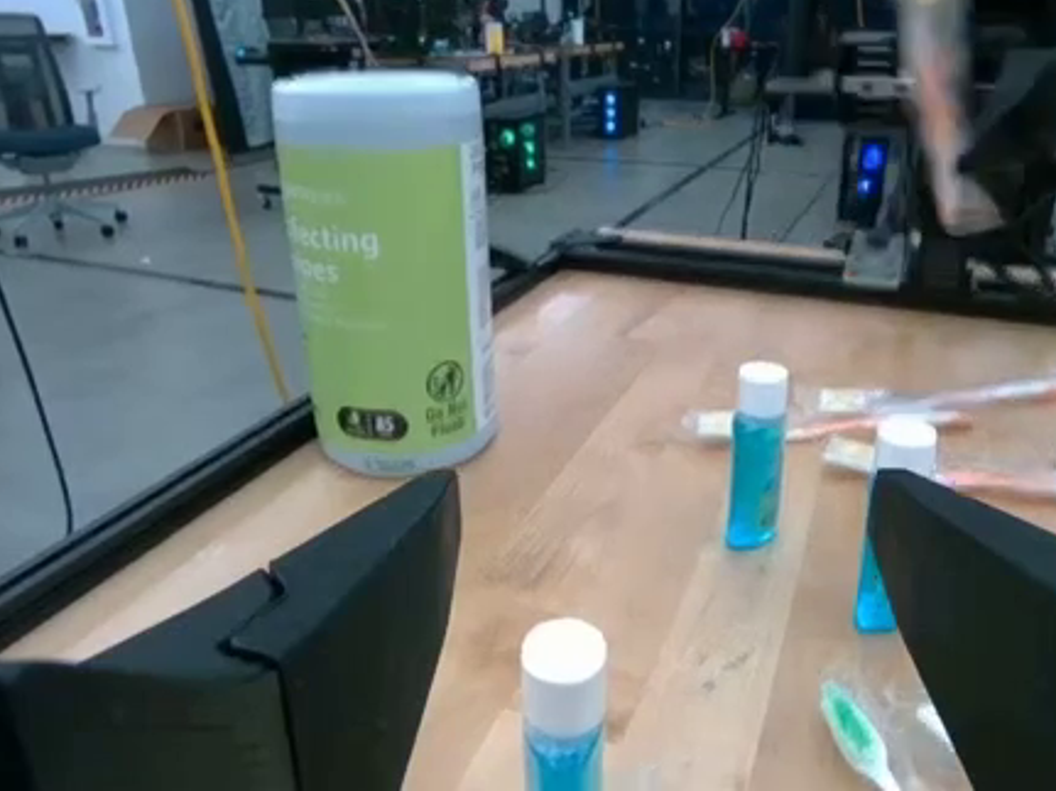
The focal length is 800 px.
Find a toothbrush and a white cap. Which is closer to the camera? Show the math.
Toothbrush: at (858, 740), depth ≈ 27.5 cm
White cap: at (564, 642), depth ≈ 20.7 cm
Depths: 20.7 < 27.5
Answer: white cap
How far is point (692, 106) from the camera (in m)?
5.893
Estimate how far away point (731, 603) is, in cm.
35.3
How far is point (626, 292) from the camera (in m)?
0.750
